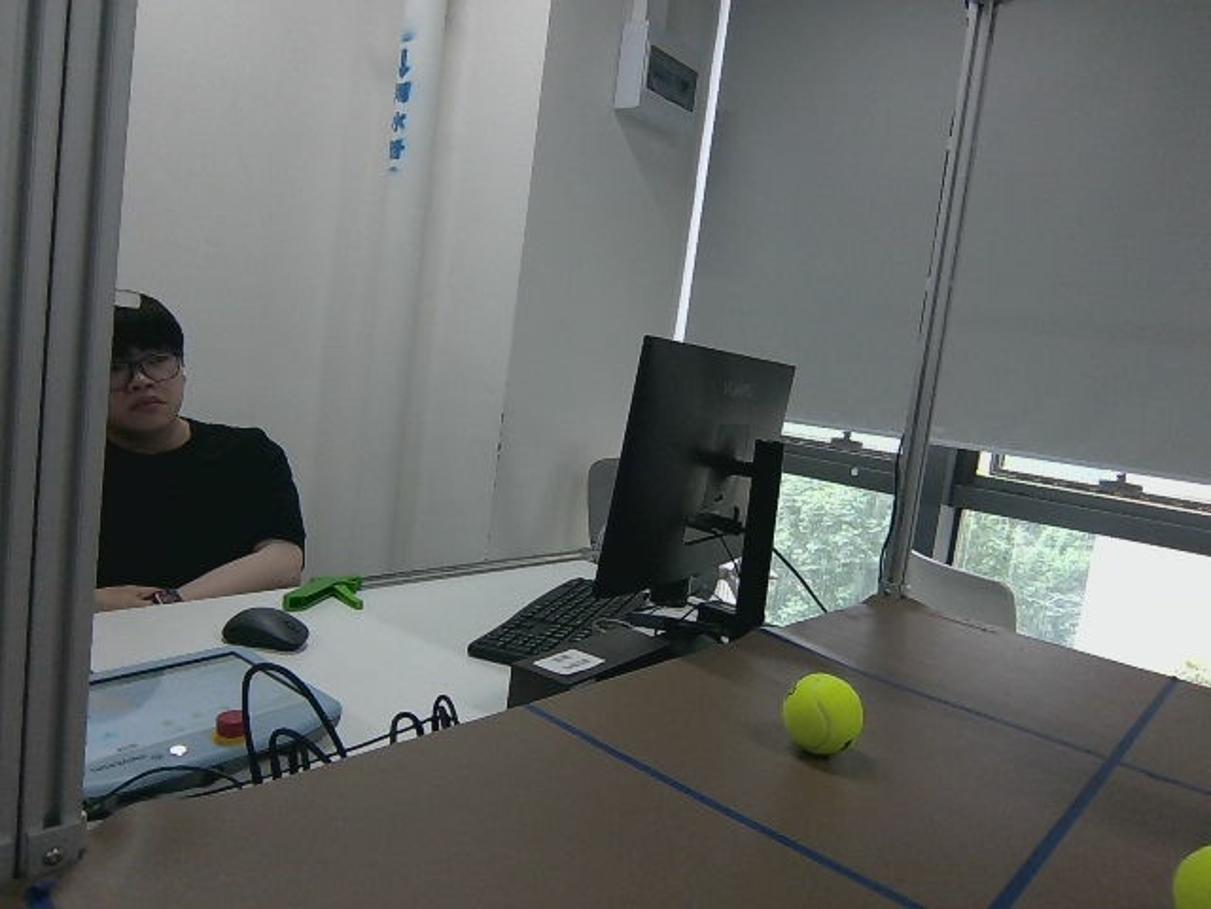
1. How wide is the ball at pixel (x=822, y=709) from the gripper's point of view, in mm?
~64mm
